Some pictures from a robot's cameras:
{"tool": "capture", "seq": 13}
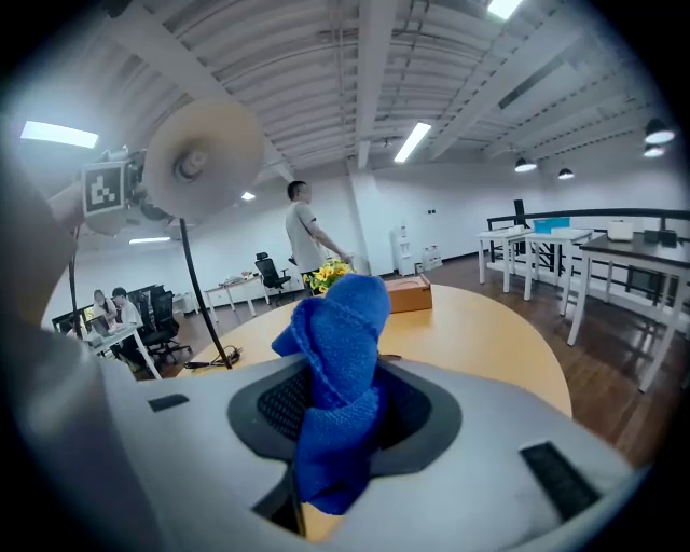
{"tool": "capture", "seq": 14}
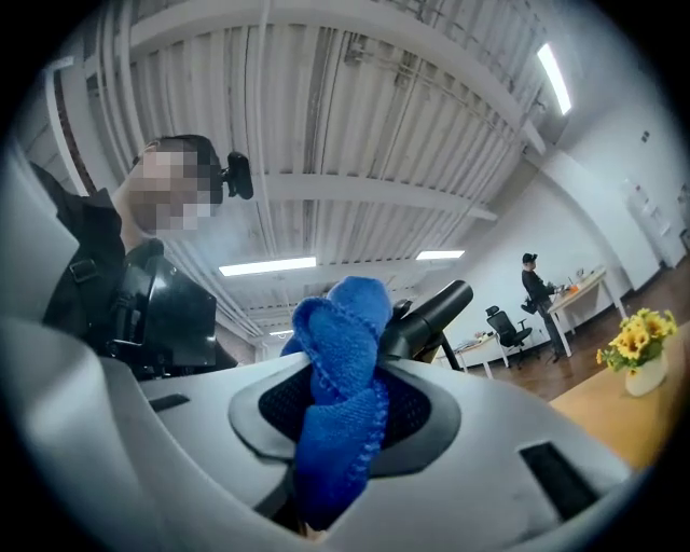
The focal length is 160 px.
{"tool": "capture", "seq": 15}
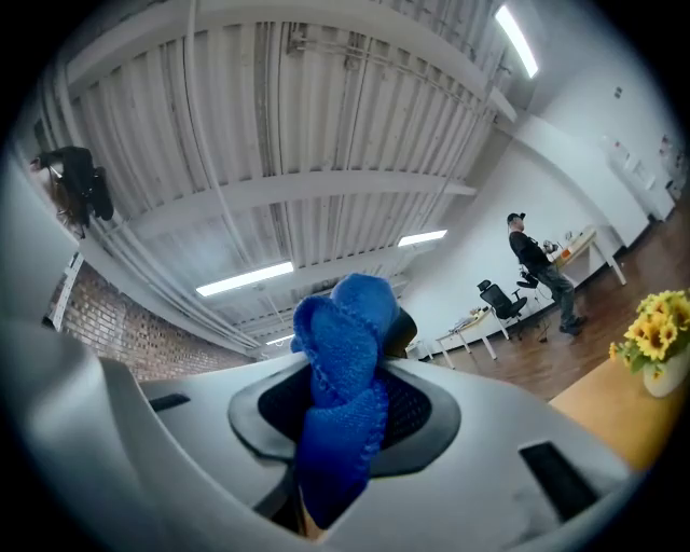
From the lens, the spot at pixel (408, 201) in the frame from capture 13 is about 360cm away.
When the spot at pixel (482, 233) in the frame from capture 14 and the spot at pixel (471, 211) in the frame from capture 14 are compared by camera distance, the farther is the spot at pixel (482, 233) in the frame from capture 14.
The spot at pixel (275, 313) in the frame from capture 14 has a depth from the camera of 398cm.
